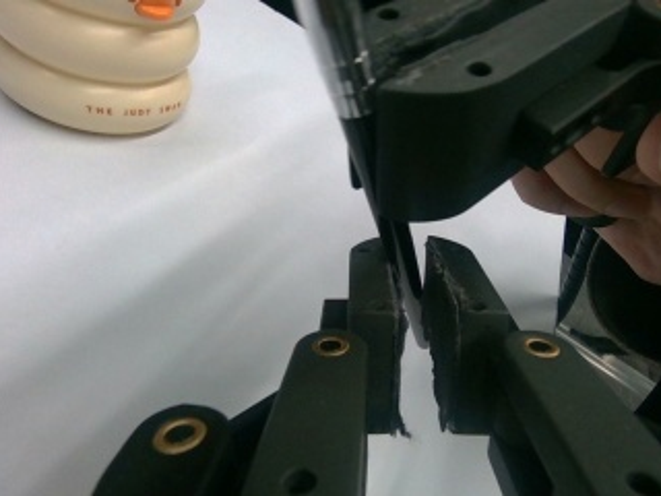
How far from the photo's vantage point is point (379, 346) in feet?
0.32

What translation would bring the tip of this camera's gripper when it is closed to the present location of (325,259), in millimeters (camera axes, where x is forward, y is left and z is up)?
(146, 22, 1)

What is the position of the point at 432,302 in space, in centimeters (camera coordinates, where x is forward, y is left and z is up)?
(11.6, -2.7, -1.4)

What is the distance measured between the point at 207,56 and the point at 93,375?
274 mm

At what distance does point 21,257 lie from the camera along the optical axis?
197mm

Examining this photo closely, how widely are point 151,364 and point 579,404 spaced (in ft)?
0.53

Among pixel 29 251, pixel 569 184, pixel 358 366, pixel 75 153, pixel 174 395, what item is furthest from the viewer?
pixel 75 153

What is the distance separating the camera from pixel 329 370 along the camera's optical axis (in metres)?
0.08

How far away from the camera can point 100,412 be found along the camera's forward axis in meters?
0.17

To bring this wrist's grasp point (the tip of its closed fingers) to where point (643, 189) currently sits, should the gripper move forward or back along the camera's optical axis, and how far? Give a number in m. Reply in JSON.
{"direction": "forward", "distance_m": 0.034}

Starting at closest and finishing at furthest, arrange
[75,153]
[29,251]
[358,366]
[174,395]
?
[358,366] → [174,395] → [29,251] → [75,153]

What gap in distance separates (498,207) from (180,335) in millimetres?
276

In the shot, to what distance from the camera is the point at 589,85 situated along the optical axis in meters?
0.06

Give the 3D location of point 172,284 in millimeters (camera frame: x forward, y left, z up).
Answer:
(213, 72, -17)

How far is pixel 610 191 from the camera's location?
0.14 meters

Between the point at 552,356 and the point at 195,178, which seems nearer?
the point at 552,356

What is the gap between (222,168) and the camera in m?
0.28

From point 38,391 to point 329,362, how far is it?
133mm

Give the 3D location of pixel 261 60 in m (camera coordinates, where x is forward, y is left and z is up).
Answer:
(0.390, 0.058, 0.160)

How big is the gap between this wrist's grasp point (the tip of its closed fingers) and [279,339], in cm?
11.4

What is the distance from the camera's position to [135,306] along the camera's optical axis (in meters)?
0.20

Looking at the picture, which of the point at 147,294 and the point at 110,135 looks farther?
the point at 110,135

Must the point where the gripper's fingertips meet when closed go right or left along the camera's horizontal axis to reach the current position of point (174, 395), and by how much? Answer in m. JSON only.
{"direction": "left", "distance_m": 0.079}

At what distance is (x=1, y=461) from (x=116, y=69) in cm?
17.8

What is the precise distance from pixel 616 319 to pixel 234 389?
7.09 inches

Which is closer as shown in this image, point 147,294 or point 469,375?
point 469,375

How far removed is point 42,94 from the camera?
0.786 feet
